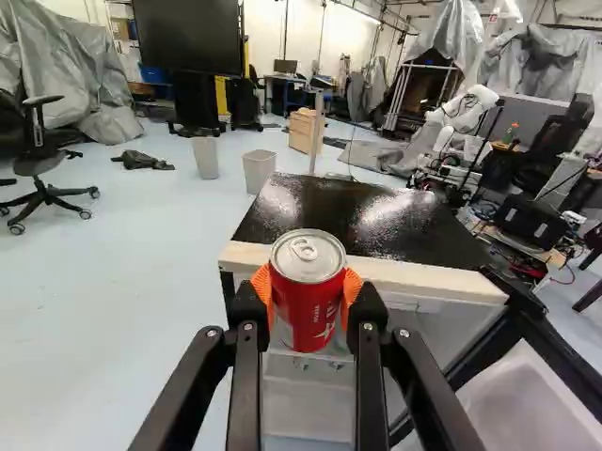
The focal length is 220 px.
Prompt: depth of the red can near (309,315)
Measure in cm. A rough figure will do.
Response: 18 centimeters.

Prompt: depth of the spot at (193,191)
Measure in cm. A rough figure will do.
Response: 222 centimeters.

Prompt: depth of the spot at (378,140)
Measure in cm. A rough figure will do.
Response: 493 centimeters.

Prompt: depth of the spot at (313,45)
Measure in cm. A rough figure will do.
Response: 643 centimeters.

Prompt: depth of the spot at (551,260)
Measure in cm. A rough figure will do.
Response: 124 centimeters.

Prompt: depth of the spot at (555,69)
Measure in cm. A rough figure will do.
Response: 277 centimeters.

